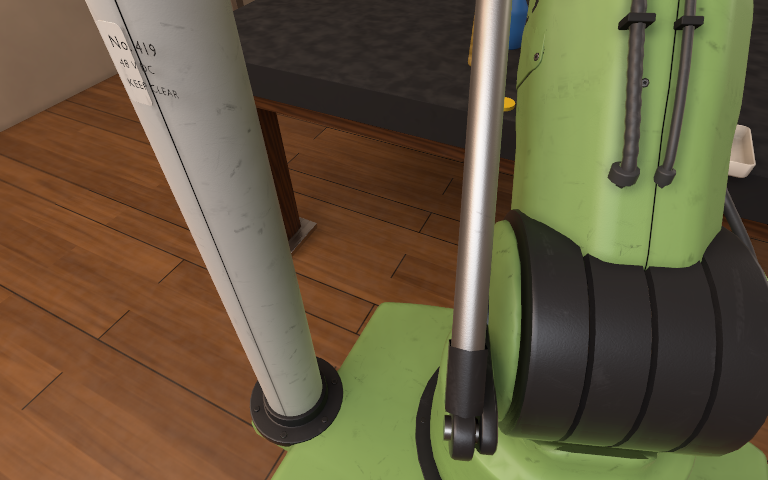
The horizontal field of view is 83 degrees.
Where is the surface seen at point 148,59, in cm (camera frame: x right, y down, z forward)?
(-8.9, -6.8, 16.5)

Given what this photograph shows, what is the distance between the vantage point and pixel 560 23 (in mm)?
222

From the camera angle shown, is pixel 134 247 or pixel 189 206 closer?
pixel 189 206

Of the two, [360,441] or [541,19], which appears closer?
[541,19]

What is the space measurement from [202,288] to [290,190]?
0.475 meters

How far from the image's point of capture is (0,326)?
147.5 centimetres

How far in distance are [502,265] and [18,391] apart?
1.649 metres

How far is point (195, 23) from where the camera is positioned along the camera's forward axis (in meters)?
0.163

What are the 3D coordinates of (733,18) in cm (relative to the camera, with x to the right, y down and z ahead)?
(15.9, -10.1, 19.9)

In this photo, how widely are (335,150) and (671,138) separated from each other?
6.686 ft

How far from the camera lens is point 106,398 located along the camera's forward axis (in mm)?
1290

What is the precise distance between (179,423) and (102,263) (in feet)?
2.582

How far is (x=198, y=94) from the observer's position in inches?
7.01

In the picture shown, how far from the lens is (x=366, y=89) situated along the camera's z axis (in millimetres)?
961

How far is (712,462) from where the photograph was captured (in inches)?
14.71

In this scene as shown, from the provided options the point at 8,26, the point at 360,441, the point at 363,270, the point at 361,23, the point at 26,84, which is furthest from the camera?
the point at 26,84

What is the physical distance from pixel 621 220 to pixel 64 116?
302.3 centimetres

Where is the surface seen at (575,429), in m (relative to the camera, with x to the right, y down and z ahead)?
(0.095, 0.094, 0.217)

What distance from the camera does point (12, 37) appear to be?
226.3 cm

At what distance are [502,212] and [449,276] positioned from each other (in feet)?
1.399

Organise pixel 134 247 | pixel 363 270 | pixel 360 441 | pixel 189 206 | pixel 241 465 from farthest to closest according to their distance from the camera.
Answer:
pixel 134 247
pixel 363 270
pixel 241 465
pixel 360 441
pixel 189 206

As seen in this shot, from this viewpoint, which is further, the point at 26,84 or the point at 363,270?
the point at 26,84

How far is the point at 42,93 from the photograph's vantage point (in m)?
2.466
